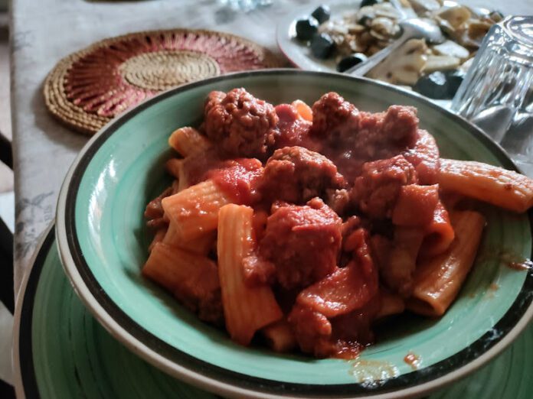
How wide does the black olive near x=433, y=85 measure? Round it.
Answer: approx. 2 cm
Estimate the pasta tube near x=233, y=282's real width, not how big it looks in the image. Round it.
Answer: approx. 2 cm
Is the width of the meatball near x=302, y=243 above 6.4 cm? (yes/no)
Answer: no
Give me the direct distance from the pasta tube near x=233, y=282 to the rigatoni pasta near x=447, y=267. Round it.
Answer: approx. 8 cm
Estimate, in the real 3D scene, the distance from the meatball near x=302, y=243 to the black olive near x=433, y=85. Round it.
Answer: approx. 23 cm
